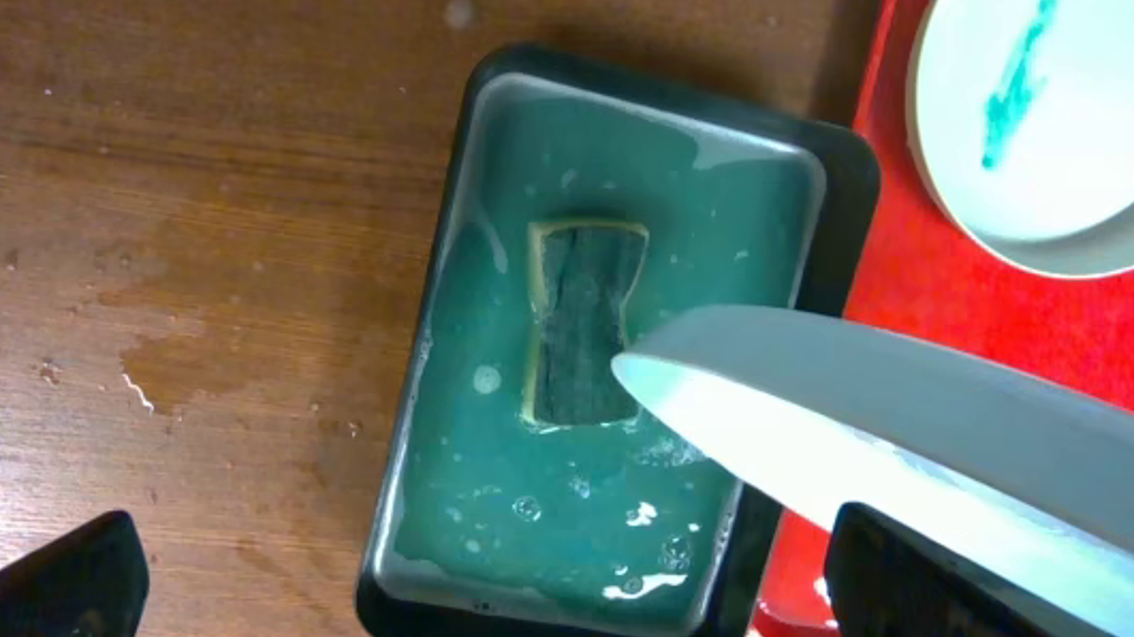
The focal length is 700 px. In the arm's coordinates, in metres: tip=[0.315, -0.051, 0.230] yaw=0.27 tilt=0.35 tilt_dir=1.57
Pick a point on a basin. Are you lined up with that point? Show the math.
Basin: pixel (445, 300)
Where the gripper would land: (442, 312)
Error right in the picture: about 0.001 m
Error up in the picture: about 0.005 m
Picture right, in the arm's axes = (cos(yaw), sin(yaw)) = (cos(0.27), sin(0.27)) = (0.964, 0.267)
Picture up, in the arm's axes = (-sin(yaw), cos(yaw)) = (-0.267, 0.964)
Move = error right * picture right + error up * picture up = 0.001 * (0.964, 0.267) + 0.005 * (-0.267, 0.964) = (0.000, 0.005) m
Target = tip + move = (0.315, -0.051) + (0.000, 0.005) = (0.315, -0.046) m
Length of the move = sqrt(0.000^2 + 0.005^2) = 0.005 m
Lined up (within 0.02 m)? 0.005 < 0.02, so yes
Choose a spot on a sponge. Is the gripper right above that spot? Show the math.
Sponge: pixel (586, 321)
Where the gripper would land: (442, 312)
Error right in the picture: about 0.065 m
Error up in the picture: about -0.004 m
Picture right, in the arm's axes = (cos(yaw), sin(yaw)) = (cos(0.27), sin(0.27)) = (0.964, 0.267)
Picture up, in the arm's axes = (-sin(yaw), cos(yaw)) = (-0.267, 0.964)
Move = error right * picture right + error up * picture up = 0.065 * (0.964, 0.267) + (-0.004) * (-0.267, 0.964) = (0.064, 0.013) m
Target = tip + move = (0.315, -0.051) + (0.064, 0.013) = (0.379, -0.038) m
Length of the move = sqrt(0.064^2 + 0.013^2) = 0.065 m
Lined up (within 0.02 m)? 0.065 >= 0.02, so no
